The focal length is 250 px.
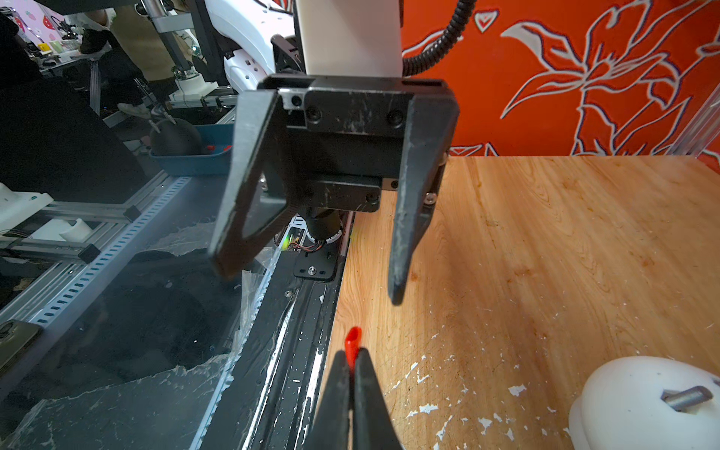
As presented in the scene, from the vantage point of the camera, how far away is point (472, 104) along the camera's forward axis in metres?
0.606

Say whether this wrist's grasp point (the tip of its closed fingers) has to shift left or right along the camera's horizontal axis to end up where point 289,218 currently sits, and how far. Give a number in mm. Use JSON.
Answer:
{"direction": "left", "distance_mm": 37}

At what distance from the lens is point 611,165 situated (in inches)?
21.84

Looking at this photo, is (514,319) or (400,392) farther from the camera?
(514,319)

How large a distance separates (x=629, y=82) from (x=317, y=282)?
29.36 inches

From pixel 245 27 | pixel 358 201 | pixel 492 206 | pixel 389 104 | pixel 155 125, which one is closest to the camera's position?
pixel 389 104

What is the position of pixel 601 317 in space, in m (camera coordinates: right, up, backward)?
(0.336, -0.124, -0.339)

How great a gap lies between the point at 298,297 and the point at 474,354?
0.857 feet

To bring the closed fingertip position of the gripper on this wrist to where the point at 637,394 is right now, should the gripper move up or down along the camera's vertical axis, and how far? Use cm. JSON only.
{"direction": "down", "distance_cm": 7.9}

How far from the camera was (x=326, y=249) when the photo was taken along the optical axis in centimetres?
45.8

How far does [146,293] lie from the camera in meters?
0.438

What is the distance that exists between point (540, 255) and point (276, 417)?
447 millimetres

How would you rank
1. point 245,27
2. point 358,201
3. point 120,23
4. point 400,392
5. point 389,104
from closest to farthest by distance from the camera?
point 389,104 → point 358,201 → point 400,392 → point 245,27 → point 120,23

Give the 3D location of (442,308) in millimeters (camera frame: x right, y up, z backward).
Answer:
(132, -121, -368)

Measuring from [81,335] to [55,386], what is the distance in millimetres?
68

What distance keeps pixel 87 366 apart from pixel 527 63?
922 mm

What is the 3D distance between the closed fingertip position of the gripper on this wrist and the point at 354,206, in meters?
0.083

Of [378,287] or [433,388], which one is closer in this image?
[433,388]

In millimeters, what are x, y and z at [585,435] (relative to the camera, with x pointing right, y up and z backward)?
(222, -192, -239)

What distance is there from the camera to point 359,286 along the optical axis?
406 millimetres

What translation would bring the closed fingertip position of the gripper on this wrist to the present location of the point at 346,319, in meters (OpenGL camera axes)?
(-0.009, -0.086, -0.274)

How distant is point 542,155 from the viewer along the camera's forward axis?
2.164 ft

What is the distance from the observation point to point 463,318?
35.6 cm

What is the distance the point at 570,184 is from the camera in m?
0.527

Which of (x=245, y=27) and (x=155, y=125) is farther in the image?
(x=155, y=125)

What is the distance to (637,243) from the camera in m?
0.412
